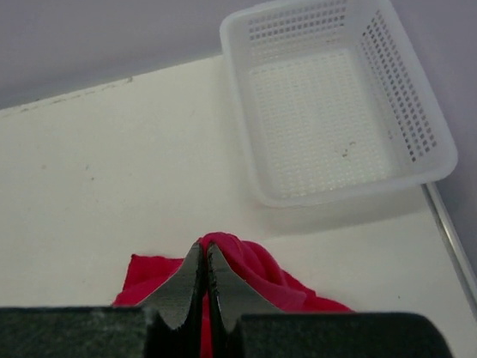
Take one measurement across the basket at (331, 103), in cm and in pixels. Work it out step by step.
Real span ≈ 26.7 cm
Edge pixels: (236, 116), (425, 76)
Span in pixels = √((425 - 236)² + (116 - 76)²) = 193 px
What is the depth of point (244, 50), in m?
0.59
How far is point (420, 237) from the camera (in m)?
0.49
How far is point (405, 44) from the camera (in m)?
0.48
